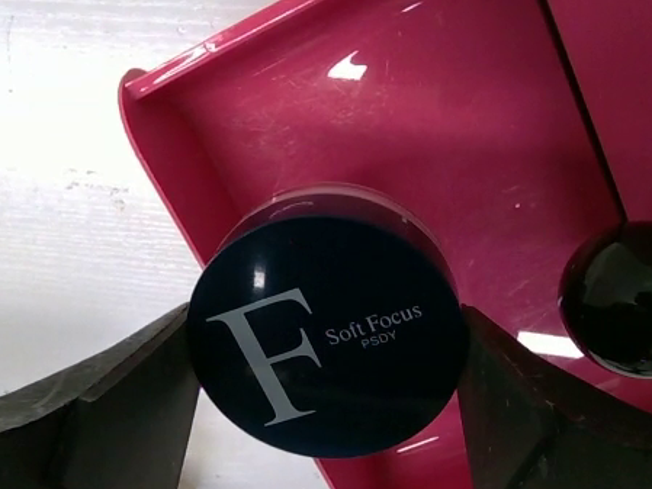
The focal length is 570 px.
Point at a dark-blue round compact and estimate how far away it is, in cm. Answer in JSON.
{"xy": [327, 334], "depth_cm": 12.6}
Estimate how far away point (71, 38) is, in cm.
23.2
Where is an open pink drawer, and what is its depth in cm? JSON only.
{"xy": [453, 76], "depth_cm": 22.4}
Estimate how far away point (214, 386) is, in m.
0.133
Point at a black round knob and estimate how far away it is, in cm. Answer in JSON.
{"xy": [646, 298], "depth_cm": 10.5}
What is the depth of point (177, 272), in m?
0.261
